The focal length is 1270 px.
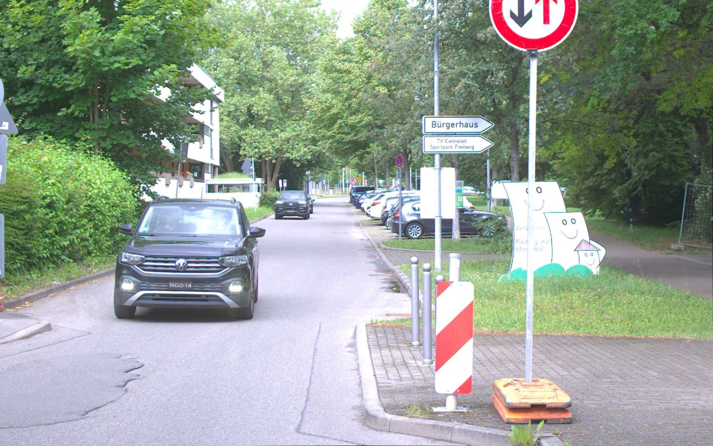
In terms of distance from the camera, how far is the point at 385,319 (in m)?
16.6

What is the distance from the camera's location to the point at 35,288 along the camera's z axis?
18651 millimetres

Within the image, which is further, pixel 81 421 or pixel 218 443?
pixel 81 421

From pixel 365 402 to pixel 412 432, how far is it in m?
1.35

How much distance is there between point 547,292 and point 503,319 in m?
4.33

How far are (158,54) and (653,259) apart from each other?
14.0m

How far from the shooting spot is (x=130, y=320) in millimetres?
16234

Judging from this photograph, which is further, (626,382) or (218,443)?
(626,382)

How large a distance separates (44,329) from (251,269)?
304cm

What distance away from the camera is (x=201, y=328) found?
50.3 ft

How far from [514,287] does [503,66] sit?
21.0 ft

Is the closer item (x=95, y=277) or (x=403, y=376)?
(x=403, y=376)

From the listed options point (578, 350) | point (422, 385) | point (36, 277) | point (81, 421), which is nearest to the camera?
point (81, 421)

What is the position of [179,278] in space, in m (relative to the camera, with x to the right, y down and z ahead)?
(-2.20, 0.76, 16.09)

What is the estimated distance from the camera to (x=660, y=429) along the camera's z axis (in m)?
8.13

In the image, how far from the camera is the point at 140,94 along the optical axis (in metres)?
30.4

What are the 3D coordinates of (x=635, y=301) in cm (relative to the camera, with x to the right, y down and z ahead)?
(402, 118, 1821)

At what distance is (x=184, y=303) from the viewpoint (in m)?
16.1

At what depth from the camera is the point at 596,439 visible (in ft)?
25.0

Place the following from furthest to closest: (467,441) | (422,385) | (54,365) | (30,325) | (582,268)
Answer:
(582,268), (30,325), (54,365), (422,385), (467,441)

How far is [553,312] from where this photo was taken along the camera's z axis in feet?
52.2

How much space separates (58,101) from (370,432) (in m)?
25.9

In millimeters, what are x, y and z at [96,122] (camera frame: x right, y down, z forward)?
(-6370, -2362, 31485)
